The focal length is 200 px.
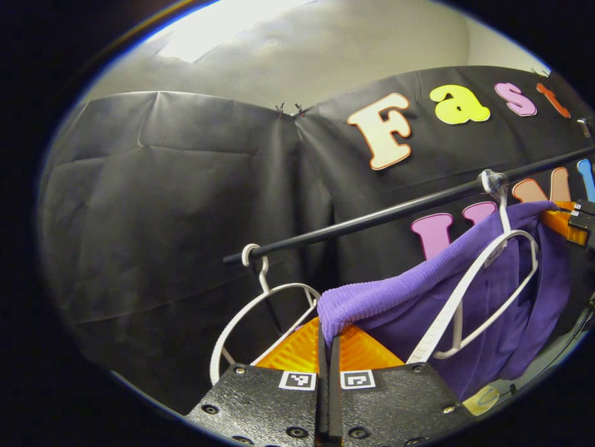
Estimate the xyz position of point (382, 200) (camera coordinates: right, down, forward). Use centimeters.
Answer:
(29.8, -9.3, 64.7)

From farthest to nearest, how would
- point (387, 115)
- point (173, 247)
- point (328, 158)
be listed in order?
point (328, 158), point (387, 115), point (173, 247)

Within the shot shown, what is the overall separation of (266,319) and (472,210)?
71.2 cm

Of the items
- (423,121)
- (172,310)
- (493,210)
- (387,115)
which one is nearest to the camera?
(172,310)

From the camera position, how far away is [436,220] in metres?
0.541

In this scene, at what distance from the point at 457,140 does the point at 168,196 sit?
85.7 cm

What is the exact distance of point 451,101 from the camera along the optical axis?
424 mm

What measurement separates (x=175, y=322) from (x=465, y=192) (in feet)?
1.666

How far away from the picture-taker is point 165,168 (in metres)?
0.379

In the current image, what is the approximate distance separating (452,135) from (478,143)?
0.336ft

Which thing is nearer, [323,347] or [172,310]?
[323,347]

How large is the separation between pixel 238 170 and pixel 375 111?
1.828 ft

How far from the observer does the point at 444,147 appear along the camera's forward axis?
48.5cm

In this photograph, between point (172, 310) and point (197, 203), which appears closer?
point (172, 310)

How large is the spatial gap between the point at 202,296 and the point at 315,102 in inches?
40.03

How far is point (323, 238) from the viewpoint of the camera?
248 millimetres

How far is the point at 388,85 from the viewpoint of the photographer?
1.861 ft

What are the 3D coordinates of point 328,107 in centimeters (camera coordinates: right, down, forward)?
(11.7, -59.4, 74.7)

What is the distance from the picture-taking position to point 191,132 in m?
0.453

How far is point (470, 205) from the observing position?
459mm

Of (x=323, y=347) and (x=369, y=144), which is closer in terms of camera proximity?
(x=323, y=347)

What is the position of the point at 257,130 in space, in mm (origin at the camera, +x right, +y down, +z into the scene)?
(-159, -385, 647)

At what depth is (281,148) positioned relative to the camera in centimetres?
70.4
